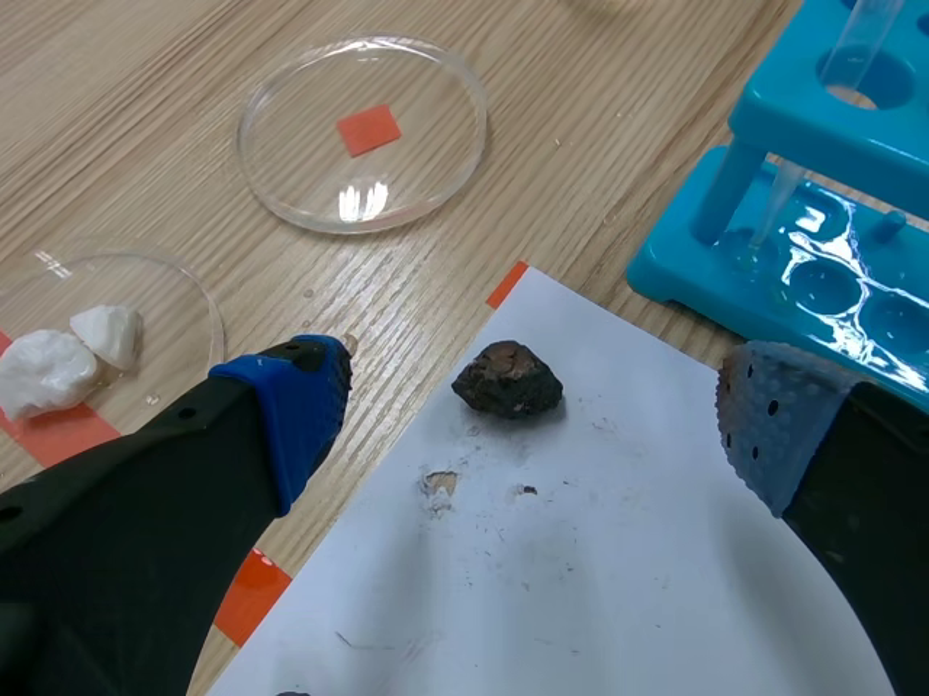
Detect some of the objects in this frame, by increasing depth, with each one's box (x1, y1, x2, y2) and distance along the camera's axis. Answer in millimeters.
clear test tube: [749, 0, 904, 249]; 110 mm
dark brown rock: [451, 341, 563, 419]; 146 mm
white paper sheet: [210, 270, 893, 696]; 148 mm
orange tape piece: [215, 550, 290, 647]; 148 mm
white chunk: [0, 331, 97, 420]; 162 mm
blue test tube rack: [627, 0, 929, 410]; 163 mm
orange tape piece: [0, 334, 120, 468]; 167 mm
white chunk: [70, 306, 141, 371]; 170 mm
clear petri dish: [0, 239, 225, 434]; 179 mm
orange tape piece: [486, 261, 528, 309]; 181 mm
clear petri dish: [237, 36, 486, 233]; 208 mm
orange tape piece: [337, 104, 401, 158]; 212 mm

